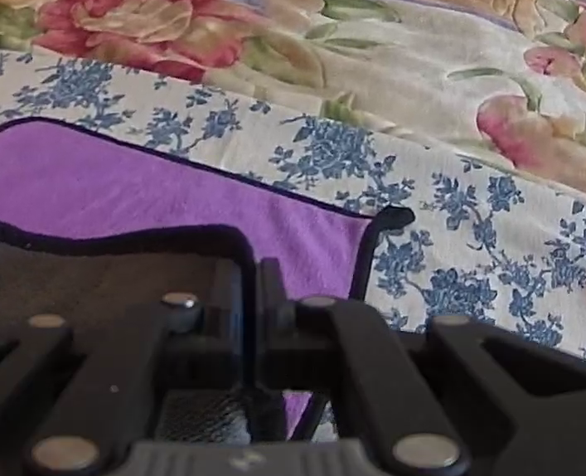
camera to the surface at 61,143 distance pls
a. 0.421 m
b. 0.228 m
a. 0.421 m

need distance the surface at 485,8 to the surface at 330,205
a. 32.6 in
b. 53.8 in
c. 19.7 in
c. 19.7 in

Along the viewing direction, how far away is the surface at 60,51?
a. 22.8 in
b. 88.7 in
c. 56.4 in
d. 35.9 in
a. 22.8 in

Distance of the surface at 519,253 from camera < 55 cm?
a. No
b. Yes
b. Yes

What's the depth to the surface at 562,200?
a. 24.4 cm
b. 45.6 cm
b. 45.6 cm

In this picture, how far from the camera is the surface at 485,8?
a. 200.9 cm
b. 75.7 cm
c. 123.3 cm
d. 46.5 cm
b. 75.7 cm

